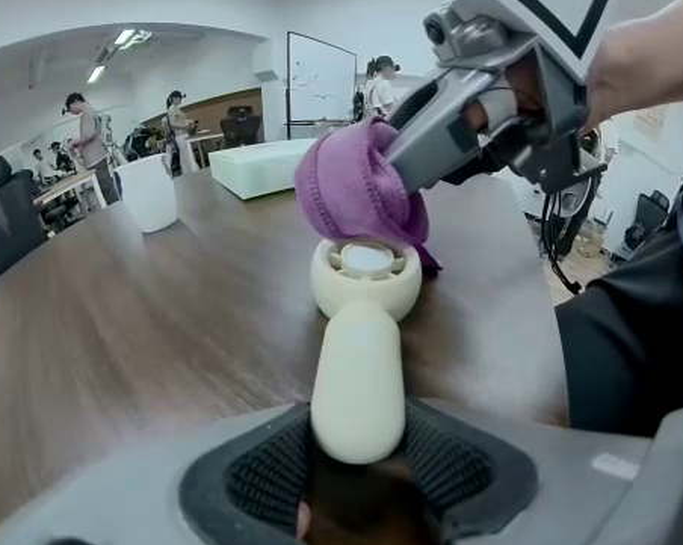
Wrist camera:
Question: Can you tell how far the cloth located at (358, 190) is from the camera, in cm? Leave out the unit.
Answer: 11.9

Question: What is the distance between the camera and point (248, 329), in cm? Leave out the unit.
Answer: 14.4

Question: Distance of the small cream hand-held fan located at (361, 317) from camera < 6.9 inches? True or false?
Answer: True.

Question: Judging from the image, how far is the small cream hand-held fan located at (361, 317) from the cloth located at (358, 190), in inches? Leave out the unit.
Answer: 2.6

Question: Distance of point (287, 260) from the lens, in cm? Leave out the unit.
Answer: 21.0

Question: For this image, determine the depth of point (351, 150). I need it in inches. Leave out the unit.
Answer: 4.6

